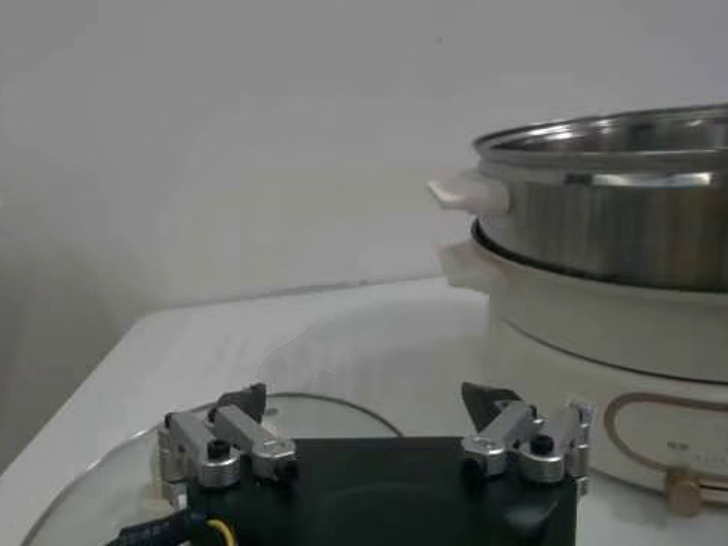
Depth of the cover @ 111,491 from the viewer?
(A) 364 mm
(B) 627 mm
(A) 364 mm

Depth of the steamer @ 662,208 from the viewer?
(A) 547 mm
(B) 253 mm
(B) 253 mm

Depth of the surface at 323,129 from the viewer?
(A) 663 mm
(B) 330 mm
(A) 663 mm

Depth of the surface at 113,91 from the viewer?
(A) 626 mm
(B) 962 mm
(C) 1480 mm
(A) 626 mm

